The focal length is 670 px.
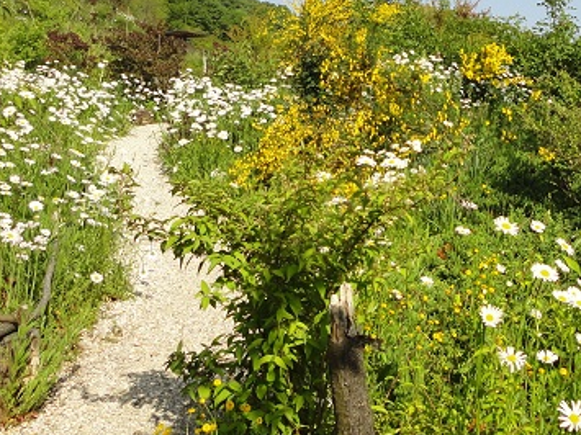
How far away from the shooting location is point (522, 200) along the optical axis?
603 centimetres

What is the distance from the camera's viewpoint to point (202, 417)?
3542 mm

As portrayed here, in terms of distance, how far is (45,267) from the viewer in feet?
17.3

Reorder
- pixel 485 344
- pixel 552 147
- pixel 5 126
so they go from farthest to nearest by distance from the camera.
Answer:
pixel 5 126 → pixel 552 147 → pixel 485 344

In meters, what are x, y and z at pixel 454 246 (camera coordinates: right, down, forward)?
(1.26, 0.22, 5.03)

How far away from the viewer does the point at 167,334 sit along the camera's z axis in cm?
521

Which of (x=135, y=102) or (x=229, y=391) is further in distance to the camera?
(x=135, y=102)

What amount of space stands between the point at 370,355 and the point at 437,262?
1.50 m

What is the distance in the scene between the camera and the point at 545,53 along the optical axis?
9621mm

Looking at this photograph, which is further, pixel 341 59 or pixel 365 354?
pixel 341 59

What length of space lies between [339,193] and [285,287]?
70cm

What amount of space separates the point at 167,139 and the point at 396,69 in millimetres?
4033

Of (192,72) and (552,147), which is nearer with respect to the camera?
(552,147)

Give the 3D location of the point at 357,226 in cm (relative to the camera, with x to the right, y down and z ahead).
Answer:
(29, 4, 280)

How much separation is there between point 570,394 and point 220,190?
189 cm

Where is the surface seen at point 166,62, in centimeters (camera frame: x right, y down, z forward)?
(-227, -295, 1327)

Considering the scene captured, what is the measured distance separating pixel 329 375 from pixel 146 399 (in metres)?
1.77

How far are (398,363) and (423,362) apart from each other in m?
0.13

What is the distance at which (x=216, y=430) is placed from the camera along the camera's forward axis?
9.74 feet

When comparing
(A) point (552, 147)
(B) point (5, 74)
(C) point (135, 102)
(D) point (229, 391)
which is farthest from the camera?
(C) point (135, 102)

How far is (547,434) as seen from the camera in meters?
2.78

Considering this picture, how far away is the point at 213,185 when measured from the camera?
2.97 m

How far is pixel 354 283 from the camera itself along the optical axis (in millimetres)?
2969
